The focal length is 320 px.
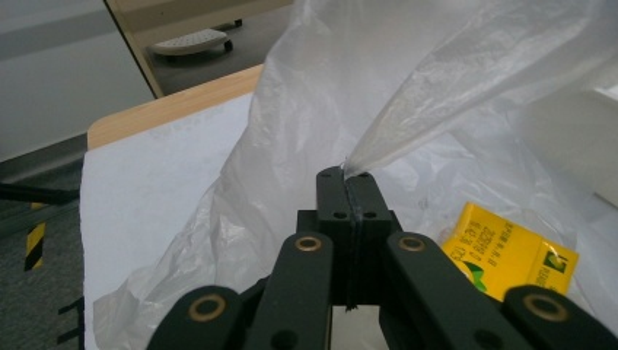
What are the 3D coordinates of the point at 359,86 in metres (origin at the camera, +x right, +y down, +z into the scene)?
(0.022, -0.039, 0.141)

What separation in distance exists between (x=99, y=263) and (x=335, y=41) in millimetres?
245

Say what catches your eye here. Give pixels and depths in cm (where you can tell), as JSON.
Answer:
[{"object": "bag", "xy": [305, 131]}, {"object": "yellow packet", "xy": [510, 253], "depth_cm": 11.2}]

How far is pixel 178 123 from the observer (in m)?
0.369

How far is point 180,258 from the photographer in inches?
9.18

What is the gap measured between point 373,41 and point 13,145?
5.091ft

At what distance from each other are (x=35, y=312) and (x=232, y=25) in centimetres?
180.8

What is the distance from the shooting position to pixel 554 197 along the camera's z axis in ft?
0.815

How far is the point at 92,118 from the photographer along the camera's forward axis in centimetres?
127.5

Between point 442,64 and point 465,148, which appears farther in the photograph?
point 465,148

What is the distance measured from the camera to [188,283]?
21.6 centimetres

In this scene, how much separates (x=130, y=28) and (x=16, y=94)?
44.4 cm

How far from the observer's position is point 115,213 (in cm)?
28.3

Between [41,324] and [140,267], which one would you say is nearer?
[140,267]

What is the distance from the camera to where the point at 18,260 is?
0.994 metres

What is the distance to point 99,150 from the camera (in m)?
0.346

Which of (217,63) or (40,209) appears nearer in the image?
(40,209)

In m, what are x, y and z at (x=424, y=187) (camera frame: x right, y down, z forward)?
(0.091, 0.010, 0.249)
